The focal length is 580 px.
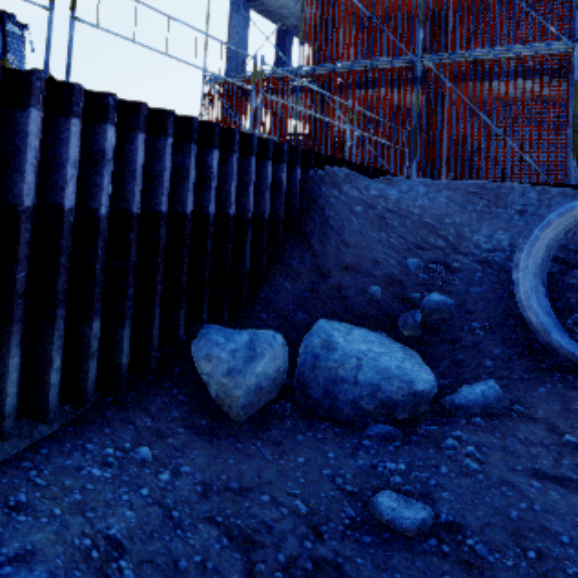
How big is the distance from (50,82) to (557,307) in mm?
7223

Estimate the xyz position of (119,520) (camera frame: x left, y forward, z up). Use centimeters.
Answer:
(136, 482, -176)

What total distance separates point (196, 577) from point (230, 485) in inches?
38.5

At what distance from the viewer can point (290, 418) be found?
21.9ft

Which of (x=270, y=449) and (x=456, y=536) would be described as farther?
(x=270, y=449)

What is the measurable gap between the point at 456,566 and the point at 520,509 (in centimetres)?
83

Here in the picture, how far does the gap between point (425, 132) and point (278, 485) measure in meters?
14.2

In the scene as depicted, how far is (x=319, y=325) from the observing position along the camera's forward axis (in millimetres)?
7361

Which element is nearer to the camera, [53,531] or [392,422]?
[53,531]

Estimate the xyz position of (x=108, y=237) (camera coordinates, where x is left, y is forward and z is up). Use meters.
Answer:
(1.98, 6.17, 0.56)

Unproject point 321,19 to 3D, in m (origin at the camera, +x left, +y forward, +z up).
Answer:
(-1.12, 18.73, 9.07)

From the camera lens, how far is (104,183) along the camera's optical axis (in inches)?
228

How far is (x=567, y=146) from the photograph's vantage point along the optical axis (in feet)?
58.9

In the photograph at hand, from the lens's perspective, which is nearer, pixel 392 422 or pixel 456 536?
pixel 456 536

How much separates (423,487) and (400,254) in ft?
15.3

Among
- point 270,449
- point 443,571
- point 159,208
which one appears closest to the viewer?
point 443,571

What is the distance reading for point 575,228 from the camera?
11093 mm

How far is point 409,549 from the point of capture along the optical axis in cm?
528

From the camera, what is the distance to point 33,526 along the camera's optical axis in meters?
4.40

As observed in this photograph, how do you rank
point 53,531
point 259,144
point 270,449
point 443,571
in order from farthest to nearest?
1. point 259,144
2. point 270,449
3. point 443,571
4. point 53,531

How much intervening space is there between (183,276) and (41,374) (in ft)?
7.35

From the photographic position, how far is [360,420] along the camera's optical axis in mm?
6879

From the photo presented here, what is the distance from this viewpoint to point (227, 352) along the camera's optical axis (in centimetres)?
632
